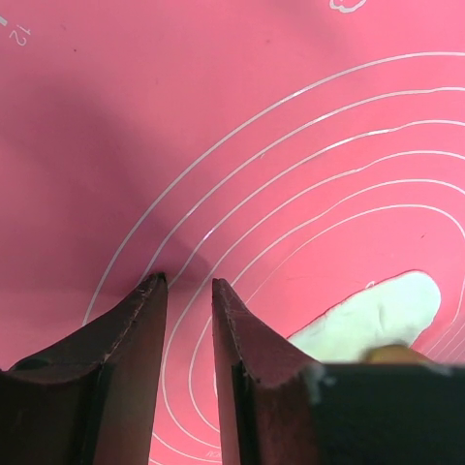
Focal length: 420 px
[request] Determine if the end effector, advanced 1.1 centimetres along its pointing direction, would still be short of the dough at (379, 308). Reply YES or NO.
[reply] YES.
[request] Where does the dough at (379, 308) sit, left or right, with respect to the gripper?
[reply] Right.
